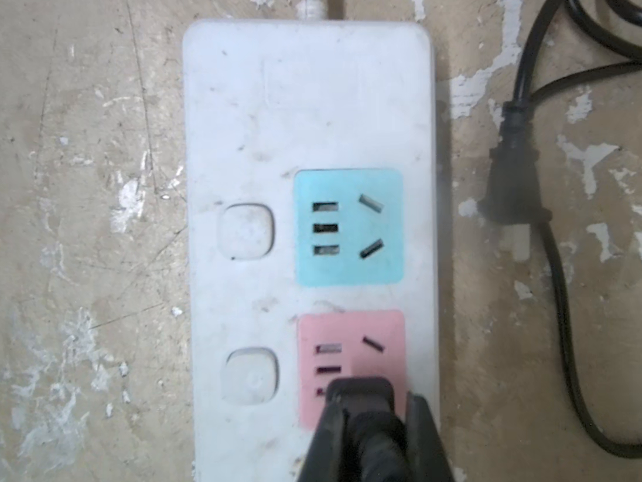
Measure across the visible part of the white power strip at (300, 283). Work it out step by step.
Actual size ≈ 7.6 cm
Opposite edges: (190, 287), (437, 280)
Apparent size = √((437 − 190)² + (287 − 280)²) = 247 px
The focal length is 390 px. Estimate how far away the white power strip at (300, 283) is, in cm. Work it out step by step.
Depth = focal length × actual size / apparent size = 390 × 7.6 / 247 = 12.0 cm
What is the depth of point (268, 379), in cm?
12.0
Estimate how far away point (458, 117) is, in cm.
15.8
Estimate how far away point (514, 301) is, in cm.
16.1
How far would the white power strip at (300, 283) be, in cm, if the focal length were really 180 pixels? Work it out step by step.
Depth = focal length × actual size / apparent size = 180 × 7.6 / 247 = 5.5 cm
